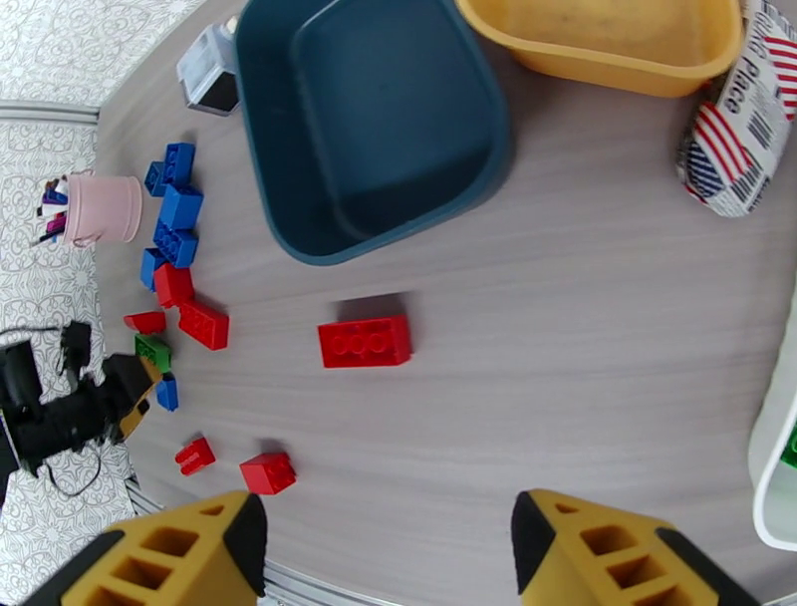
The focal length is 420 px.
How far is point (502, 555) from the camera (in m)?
0.270
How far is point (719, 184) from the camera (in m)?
0.160
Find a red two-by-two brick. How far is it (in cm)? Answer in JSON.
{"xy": [378, 342], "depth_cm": 28.2}
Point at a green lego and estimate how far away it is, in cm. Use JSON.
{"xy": [150, 348], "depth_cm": 44.4}
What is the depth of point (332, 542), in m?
0.354
